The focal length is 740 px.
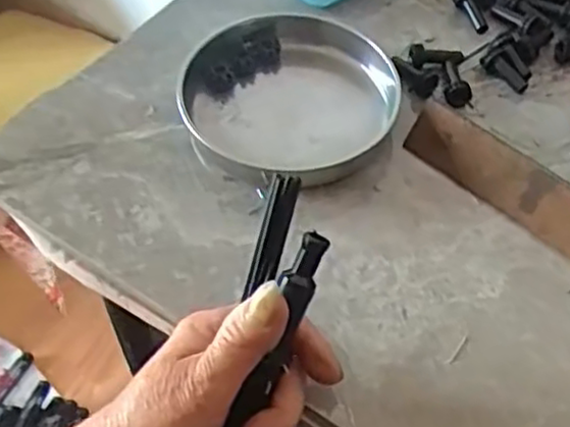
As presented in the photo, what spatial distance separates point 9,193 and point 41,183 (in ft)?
0.062

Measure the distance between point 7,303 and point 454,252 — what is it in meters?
1.078

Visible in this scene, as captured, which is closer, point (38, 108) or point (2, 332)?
point (38, 108)

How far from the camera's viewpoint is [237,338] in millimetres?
343

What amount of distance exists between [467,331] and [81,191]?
0.829 feet

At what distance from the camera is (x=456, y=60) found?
53.0 cm

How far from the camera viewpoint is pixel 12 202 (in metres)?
0.470

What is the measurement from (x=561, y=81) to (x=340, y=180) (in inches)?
7.65

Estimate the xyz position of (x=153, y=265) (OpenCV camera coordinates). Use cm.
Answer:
(-7.6, 3.0, 44.1)

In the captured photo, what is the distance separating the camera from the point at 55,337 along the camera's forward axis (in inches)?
52.11

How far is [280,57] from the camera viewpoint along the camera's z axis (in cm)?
54.4

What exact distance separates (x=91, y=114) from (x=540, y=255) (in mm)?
307

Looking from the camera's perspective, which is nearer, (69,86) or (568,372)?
(568,372)

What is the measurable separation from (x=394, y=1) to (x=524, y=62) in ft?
0.398

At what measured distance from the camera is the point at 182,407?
34.0 cm

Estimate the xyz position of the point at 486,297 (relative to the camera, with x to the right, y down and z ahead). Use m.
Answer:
(0.116, 0.048, 0.422)

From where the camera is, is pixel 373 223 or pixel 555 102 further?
pixel 555 102

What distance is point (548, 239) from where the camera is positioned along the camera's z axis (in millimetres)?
437

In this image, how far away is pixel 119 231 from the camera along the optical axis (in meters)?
0.454

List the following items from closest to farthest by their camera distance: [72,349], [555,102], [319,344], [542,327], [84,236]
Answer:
1. [319,344]
2. [542,327]
3. [84,236]
4. [555,102]
5. [72,349]

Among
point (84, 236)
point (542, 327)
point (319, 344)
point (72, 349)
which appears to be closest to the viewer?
point (319, 344)

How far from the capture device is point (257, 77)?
1.787 ft

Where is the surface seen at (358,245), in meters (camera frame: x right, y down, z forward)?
(0.044, 0.019, 0.440)
